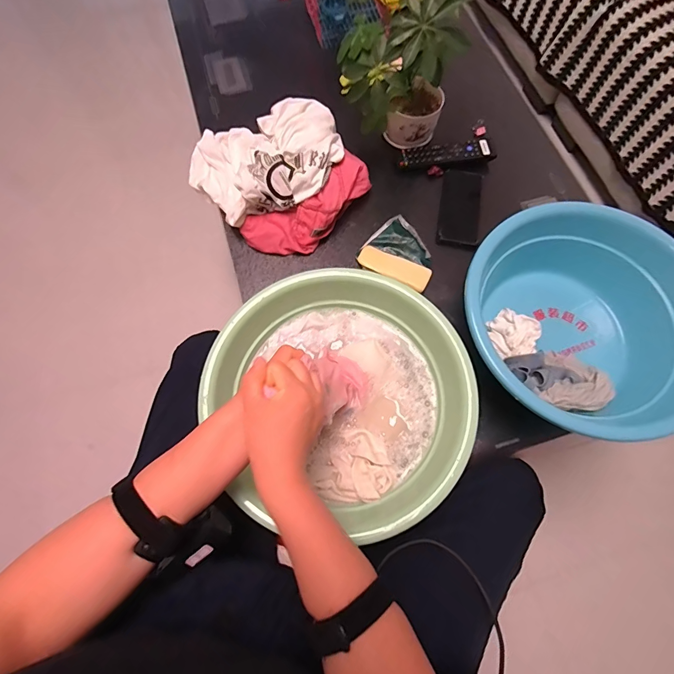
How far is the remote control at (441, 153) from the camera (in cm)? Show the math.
Edges: (398, 164), (492, 149)
Real size across the line of sight: about 19.2 cm
Size in pixels = sqrt((492 - 398)^2 + (164 - 149)^2) = 95 px
Focal length: about 380 px
Depth = focal length * real size / size in pixels = 380 * 19.2 / 95 = 76.8 cm
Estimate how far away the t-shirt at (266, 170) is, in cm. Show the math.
Edges: (189, 184), (336, 125)
Real size across the line of sight: about 29.3 cm
Size in pixels = sqrt((336 - 189)^2 + (184 - 125)^2) = 158 px
Depth = focal length * real size / size in pixels = 380 * 29.3 / 158 = 70.5 cm
